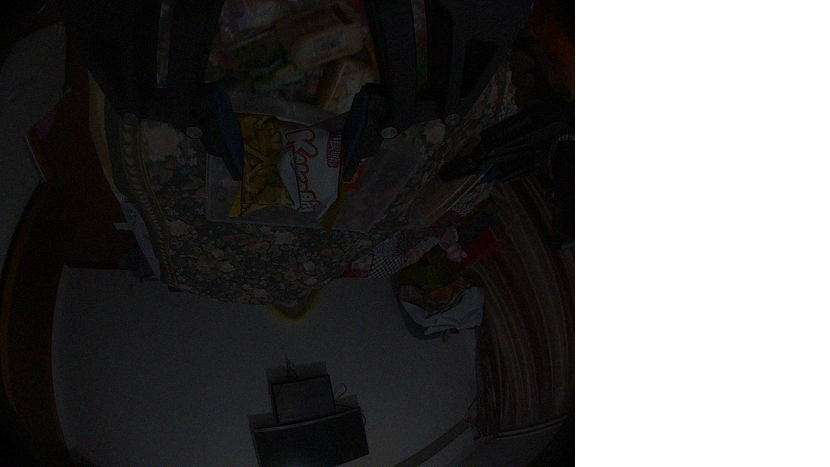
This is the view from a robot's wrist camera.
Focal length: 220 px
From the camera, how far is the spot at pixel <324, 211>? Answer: 11.9 cm
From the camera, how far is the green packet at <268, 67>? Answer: 18.5 cm
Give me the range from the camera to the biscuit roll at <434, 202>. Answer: 18.6 cm
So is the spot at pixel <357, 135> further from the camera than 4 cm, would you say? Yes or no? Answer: yes
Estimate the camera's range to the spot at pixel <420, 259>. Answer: 129.1 cm
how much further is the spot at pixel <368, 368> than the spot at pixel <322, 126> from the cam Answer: 123.1 cm
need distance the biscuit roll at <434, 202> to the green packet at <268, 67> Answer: 21.5 cm
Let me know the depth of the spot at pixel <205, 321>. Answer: 136.8 cm
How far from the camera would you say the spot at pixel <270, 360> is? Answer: 129.2 cm
